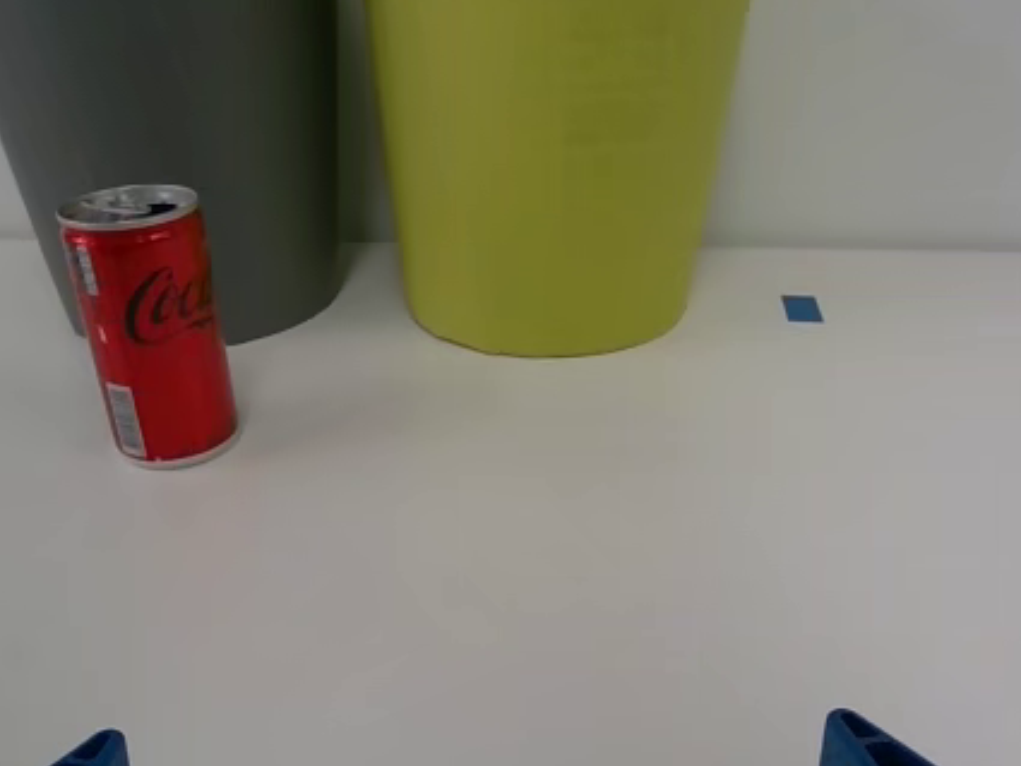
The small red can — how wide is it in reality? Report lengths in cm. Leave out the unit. 4.9
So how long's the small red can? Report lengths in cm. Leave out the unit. 11.0
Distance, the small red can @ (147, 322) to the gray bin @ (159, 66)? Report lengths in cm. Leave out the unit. 13.7
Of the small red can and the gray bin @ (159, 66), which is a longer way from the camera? gray bin
